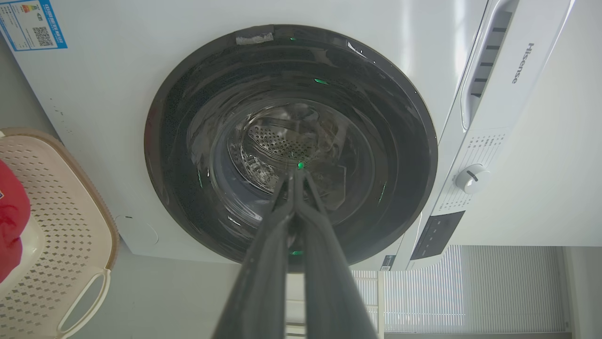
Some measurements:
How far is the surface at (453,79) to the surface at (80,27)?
About 0.583m

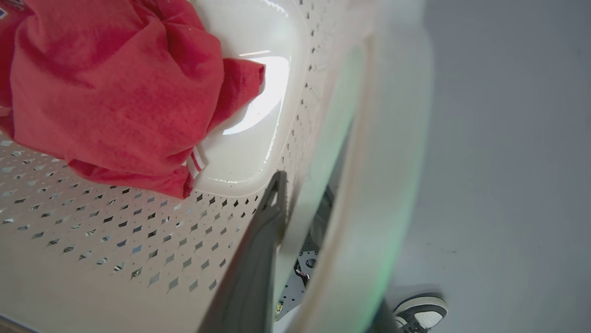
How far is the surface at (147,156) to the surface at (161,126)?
About 0.031m

